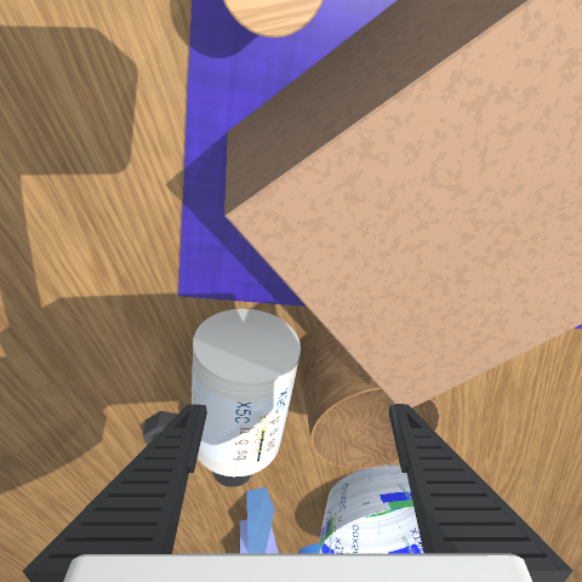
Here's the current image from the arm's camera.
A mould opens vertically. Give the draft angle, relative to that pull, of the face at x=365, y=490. 21°
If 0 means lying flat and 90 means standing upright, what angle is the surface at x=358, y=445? 89°
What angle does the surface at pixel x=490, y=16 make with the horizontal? 90°
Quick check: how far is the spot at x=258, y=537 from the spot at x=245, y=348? 22cm
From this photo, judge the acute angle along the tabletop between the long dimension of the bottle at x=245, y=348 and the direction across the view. 82°
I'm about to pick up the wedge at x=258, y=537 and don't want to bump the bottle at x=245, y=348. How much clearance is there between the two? 8cm
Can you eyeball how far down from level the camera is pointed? 53°
